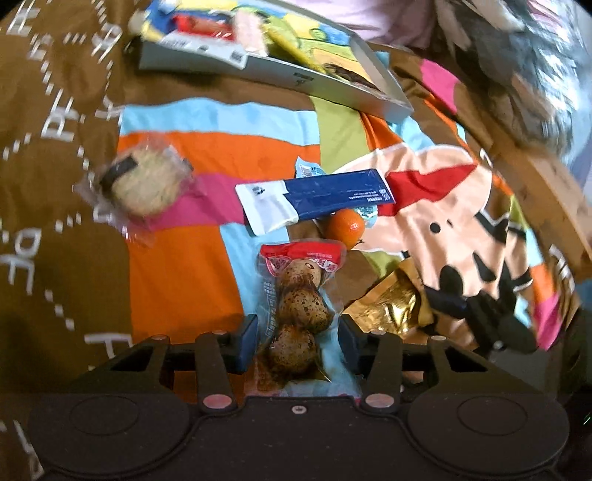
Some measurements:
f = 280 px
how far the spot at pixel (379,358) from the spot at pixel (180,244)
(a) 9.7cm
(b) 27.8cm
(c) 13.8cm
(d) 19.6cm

(c)

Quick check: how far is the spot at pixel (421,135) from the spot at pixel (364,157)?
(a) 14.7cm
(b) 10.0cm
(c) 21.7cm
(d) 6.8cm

(a)

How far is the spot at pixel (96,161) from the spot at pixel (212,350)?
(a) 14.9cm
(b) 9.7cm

(a)

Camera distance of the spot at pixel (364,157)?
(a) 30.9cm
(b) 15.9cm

(a)

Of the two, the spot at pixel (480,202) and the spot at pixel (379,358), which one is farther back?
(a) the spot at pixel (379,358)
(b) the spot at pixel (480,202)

(b)

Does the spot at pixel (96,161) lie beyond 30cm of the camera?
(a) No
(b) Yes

(a)

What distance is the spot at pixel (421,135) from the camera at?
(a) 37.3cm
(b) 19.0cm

(a)

